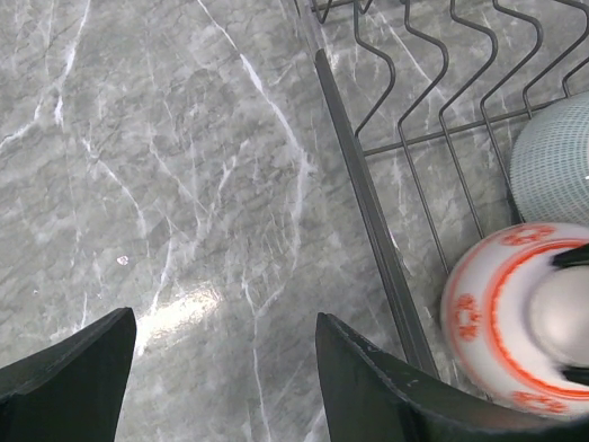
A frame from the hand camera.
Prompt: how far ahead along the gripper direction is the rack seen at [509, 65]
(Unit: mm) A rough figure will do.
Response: 245 millimetres

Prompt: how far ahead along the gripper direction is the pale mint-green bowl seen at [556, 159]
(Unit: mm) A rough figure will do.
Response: 149 millimetres

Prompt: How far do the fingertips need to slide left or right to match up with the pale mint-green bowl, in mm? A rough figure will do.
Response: 202 millimetres right

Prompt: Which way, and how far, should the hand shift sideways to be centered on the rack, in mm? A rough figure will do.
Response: 202 millimetres right

